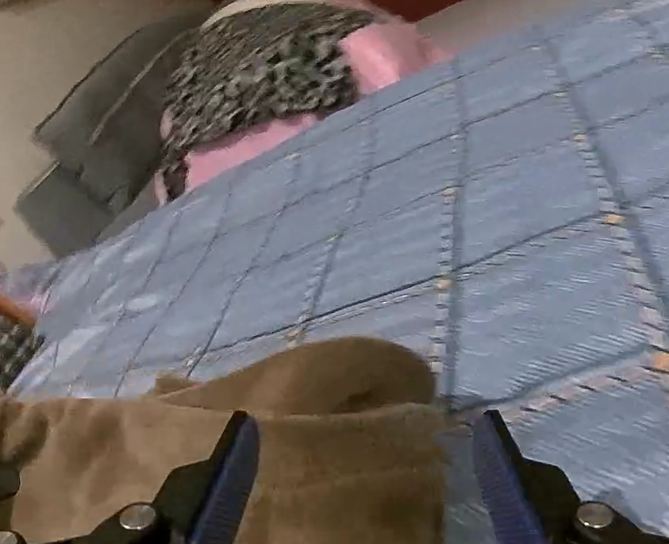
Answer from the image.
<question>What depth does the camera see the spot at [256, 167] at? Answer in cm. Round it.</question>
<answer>79 centimetres</answer>
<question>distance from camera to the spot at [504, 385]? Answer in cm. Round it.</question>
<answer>25 centimetres</answer>
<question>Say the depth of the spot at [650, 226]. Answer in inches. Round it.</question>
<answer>10 inches</answer>
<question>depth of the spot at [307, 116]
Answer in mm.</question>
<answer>1117 millimetres</answer>
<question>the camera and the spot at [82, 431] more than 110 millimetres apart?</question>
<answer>Yep</answer>
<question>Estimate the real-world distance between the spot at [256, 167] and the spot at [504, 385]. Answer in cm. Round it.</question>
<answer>63 centimetres</answer>
